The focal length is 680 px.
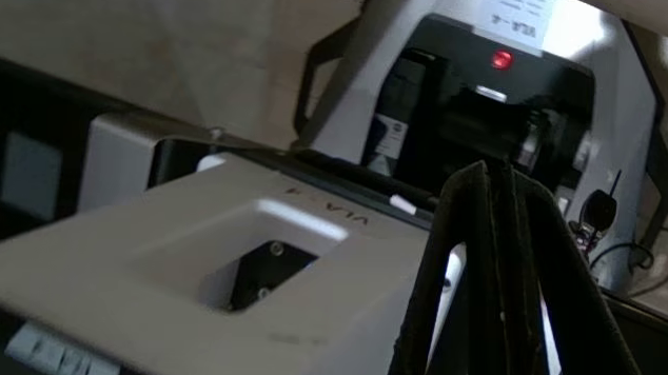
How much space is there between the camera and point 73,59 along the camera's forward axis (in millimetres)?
1577

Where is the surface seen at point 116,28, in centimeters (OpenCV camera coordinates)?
(-43.7, -32.5, 149.2)

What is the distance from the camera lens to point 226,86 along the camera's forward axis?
4.621 ft

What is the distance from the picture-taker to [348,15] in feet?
4.076

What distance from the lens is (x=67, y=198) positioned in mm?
586

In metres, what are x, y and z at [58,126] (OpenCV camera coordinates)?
(-0.211, -0.047, 0.572)

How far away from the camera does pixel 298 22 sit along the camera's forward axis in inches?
50.67

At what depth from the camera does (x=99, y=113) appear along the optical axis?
0.558 meters

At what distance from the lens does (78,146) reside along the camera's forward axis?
0.569 meters

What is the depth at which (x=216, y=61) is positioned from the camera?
1.399 meters

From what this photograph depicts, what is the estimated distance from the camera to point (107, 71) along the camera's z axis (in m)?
1.541
